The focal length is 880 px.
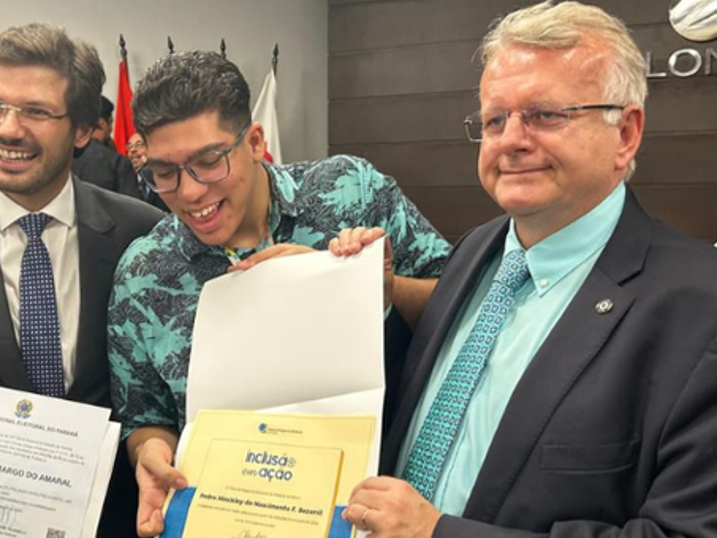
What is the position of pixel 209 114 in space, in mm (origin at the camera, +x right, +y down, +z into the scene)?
(-251, -260, 1466)

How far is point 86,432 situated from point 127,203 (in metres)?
0.59

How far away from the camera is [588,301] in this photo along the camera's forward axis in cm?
120

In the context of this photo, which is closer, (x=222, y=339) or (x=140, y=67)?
(x=222, y=339)

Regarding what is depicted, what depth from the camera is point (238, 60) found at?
21.2 feet

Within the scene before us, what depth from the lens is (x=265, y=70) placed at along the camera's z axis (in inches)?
258

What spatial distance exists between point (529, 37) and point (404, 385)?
57 cm

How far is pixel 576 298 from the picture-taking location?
121 cm

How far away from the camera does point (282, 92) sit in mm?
6659

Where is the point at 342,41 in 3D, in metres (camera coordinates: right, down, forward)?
(-0.12, -1.71, 6.64)

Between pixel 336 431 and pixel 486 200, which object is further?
pixel 486 200

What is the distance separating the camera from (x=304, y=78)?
22.3 ft

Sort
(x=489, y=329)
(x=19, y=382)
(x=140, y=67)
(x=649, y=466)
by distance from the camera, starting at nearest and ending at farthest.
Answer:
(x=649, y=466), (x=489, y=329), (x=19, y=382), (x=140, y=67)

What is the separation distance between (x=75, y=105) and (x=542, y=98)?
0.92m

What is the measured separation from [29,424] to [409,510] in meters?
0.67

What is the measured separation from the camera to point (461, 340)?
1368 millimetres

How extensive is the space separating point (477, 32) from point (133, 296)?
197 inches

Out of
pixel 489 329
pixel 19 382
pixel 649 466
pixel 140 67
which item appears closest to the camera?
pixel 649 466

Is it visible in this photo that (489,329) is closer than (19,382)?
Yes

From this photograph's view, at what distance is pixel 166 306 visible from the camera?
1552 mm

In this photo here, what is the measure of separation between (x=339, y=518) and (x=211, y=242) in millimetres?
558

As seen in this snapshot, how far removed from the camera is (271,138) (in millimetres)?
6268

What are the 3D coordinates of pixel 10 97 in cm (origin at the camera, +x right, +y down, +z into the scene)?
(-65, -32, 160)
